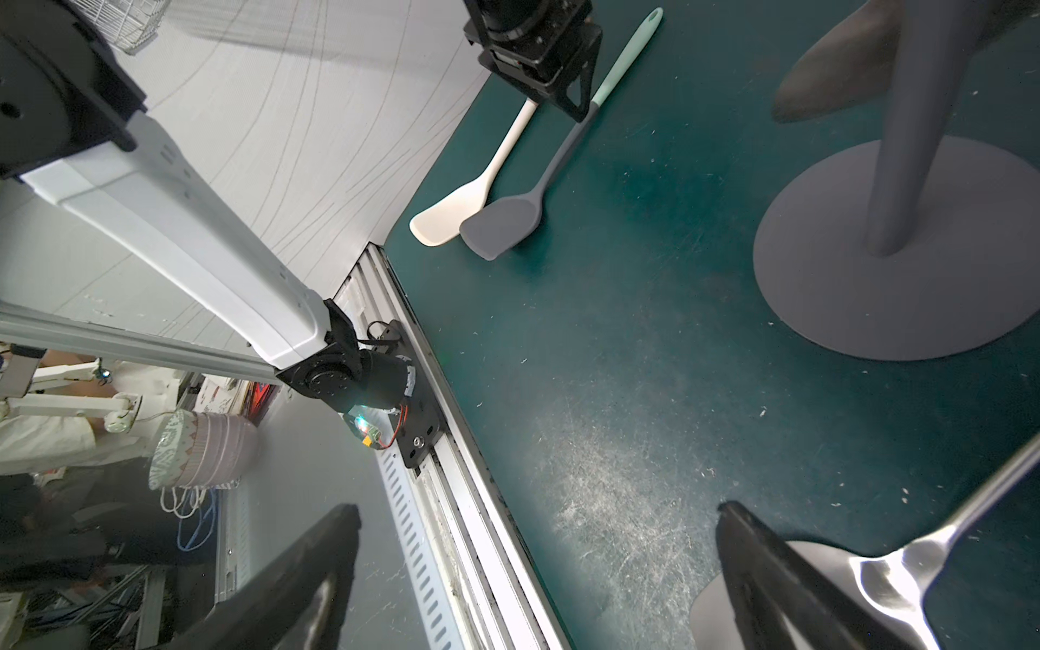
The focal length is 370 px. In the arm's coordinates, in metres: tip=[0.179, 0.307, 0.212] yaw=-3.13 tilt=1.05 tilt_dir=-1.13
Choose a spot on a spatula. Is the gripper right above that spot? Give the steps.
Spatula: at (496, 228)
Going straight down, the gripper lands at: (710, 514)
Gap right in the image ≈ -0.173 m
Gap up in the image ≈ 0.272 m
Image right, in the arm's axes = (cos(yaw), sin(yaw)) = (cos(-3.13), sin(-3.13)) = (-1.000, -0.012)
Image up, in the arm's axes = (-sin(yaw), cos(yaw)) = (0.012, -1.000)
Move = gap right × image right + gap up × image up = -0.173 × (-1.000, -0.012) + 0.272 × (0.012, -1.000) = (0.176, -0.270) m
New position = tip + move = (0.179, 0.307) + (0.176, -0.270) = (0.355, 0.037) m
Distance to move = √(0.176² + (-0.270)²) = 0.322 m
Lined up (within 0.02 m)? 0.322 ≥ 0.02, so no
